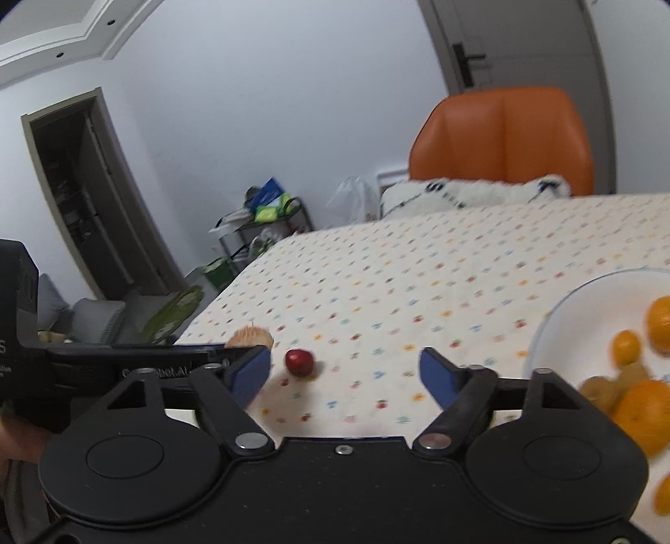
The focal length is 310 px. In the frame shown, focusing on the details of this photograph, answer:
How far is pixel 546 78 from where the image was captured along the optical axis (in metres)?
1.050

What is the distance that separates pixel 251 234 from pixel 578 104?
2.179 metres

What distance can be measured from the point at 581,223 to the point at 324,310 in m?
0.327

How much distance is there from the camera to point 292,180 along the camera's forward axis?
1879 mm

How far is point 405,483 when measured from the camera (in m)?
0.046

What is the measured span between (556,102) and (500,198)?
0.867ft

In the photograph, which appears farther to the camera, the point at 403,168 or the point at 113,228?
the point at 113,228

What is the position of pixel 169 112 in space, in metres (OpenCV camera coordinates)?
(-1.307, -1.227, 1.834)

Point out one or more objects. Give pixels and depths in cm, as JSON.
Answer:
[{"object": "white plate", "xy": [586, 301], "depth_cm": 16.6}, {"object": "glossy red cherry", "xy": [300, 362], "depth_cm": 23.9}]

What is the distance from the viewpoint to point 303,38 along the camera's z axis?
1332 mm

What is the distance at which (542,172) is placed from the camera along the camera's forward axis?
0.558 meters

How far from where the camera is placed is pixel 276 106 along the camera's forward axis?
162.6 cm

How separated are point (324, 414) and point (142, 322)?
111.26 inches

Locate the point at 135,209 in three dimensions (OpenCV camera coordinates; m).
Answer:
(-1.796, -0.578, 2.205)

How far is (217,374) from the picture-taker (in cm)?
8.9

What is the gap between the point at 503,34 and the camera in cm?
100.5

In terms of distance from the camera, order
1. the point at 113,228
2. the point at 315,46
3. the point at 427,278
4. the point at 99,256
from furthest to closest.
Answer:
the point at 99,256 > the point at 113,228 > the point at 315,46 > the point at 427,278

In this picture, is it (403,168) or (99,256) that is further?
(99,256)
